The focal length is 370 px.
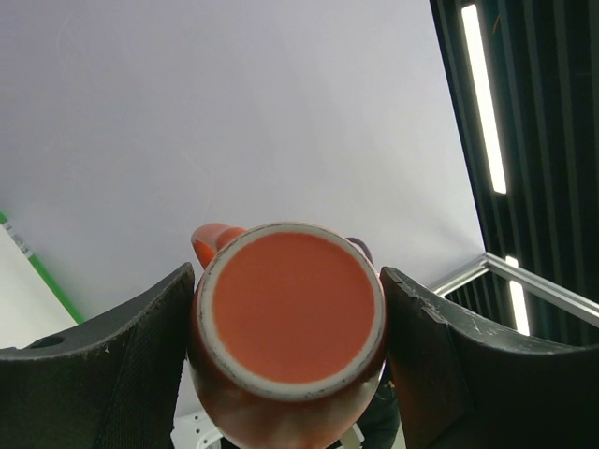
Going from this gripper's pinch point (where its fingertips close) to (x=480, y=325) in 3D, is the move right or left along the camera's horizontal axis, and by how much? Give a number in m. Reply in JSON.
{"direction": "right", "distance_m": 0.045}

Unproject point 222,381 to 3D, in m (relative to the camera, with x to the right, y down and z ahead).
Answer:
(-0.021, 0.042, 0.099)

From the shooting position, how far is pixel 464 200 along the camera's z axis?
0.924 metres

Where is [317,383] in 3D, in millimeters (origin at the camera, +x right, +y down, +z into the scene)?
(5, 43, 99)

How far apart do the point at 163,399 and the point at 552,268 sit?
3.083 metres

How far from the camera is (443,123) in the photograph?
2.752ft

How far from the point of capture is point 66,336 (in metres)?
0.077

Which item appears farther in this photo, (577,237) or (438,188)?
(577,237)

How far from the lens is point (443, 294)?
3.134 ft

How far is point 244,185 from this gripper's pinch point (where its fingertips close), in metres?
0.618

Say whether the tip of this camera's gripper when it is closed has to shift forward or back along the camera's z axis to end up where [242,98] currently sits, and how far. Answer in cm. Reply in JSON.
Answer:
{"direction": "forward", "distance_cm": 54.7}

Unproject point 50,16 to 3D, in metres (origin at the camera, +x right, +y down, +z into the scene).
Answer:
(-0.397, -0.333, 0.576)

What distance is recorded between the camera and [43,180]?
0.641 metres

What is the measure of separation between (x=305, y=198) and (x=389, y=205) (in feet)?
0.688

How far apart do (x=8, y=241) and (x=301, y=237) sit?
0.700 meters

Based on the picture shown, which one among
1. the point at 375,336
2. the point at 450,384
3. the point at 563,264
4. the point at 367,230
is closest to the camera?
the point at 450,384

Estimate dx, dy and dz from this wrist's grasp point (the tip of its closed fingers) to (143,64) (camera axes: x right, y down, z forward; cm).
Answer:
(-26.9, -30.1, 48.3)

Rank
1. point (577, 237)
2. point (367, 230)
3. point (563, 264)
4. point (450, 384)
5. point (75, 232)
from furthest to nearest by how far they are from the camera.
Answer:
1. point (563, 264)
2. point (577, 237)
3. point (367, 230)
4. point (75, 232)
5. point (450, 384)

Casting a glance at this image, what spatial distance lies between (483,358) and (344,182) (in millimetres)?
755

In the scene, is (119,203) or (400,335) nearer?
(400,335)

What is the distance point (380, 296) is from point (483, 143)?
9.236 feet

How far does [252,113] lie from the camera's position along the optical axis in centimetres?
71.0

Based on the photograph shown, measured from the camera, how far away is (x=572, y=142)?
6.953ft

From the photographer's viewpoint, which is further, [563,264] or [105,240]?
[563,264]

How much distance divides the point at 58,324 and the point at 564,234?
279.1cm

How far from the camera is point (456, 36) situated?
2.330 meters

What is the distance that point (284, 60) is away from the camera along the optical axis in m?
0.697
